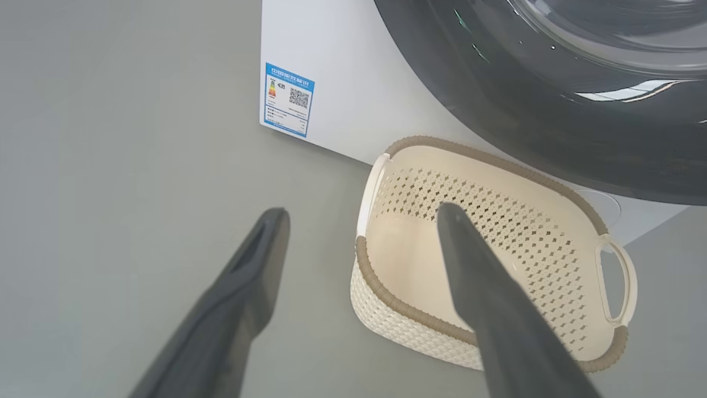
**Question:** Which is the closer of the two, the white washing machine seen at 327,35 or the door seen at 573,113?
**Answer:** The door is in front.

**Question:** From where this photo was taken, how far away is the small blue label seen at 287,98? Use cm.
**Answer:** Maybe 47.1 cm.

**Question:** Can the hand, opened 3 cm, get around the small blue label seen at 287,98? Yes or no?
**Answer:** No

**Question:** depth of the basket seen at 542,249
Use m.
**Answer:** Close to 0.473 m.

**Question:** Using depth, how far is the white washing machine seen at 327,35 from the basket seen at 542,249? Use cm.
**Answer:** ~37.0 cm

